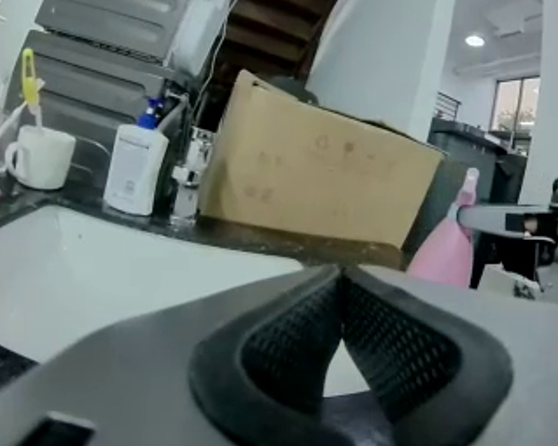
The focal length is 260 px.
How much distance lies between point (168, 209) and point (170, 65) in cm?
46.7

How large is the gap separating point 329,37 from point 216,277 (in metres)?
2.297

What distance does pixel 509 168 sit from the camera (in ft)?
3.944

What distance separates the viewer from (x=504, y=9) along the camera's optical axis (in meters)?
1.875

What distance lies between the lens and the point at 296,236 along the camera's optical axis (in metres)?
0.588

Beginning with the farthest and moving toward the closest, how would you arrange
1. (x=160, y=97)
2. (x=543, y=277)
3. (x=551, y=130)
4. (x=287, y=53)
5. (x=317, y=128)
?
(x=287, y=53)
(x=551, y=130)
(x=160, y=97)
(x=317, y=128)
(x=543, y=277)

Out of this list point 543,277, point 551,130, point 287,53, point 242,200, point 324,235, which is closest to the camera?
point 543,277

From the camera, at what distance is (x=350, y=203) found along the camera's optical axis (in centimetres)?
60.5

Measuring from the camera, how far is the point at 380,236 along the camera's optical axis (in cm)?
67.2

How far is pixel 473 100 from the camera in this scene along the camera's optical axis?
3475 mm

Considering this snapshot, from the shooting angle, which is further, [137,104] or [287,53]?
[287,53]

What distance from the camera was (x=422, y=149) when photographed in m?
0.573

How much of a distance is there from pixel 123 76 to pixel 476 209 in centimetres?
87.4

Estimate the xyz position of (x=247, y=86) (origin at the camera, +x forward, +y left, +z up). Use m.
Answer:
(0.491, 0.073, 0.268)

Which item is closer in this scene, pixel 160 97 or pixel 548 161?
pixel 160 97

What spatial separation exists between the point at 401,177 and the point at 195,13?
2.545 feet

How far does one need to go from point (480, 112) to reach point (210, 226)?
5.048 m

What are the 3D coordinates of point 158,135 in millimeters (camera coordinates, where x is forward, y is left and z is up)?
(433, 211, 138)

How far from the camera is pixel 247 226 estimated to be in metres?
0.583

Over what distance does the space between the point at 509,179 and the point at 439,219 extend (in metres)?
0.721

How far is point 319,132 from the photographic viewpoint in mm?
518

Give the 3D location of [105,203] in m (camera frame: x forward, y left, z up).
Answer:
(0.457, 0.308, 0.019)
